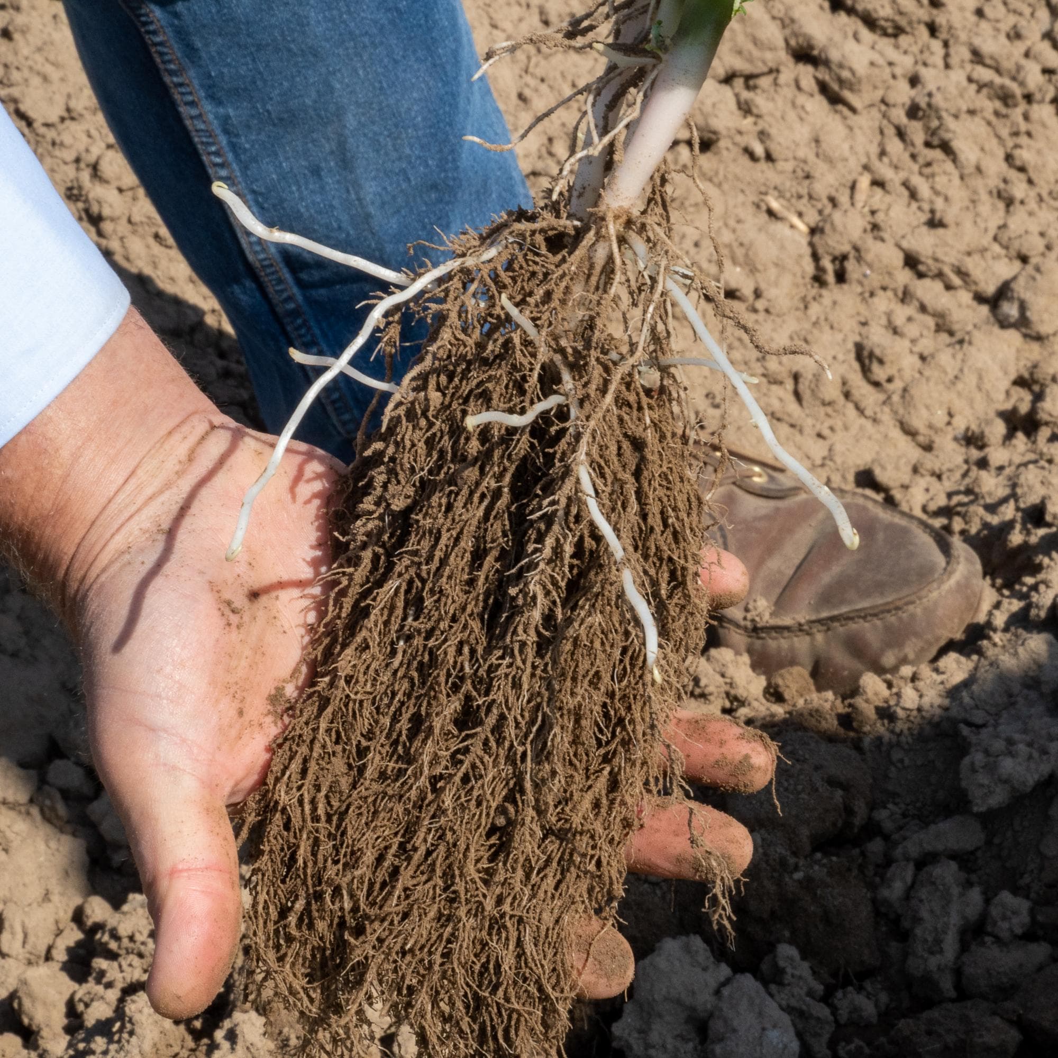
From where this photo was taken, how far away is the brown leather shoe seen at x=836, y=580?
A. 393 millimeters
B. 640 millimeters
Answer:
B.
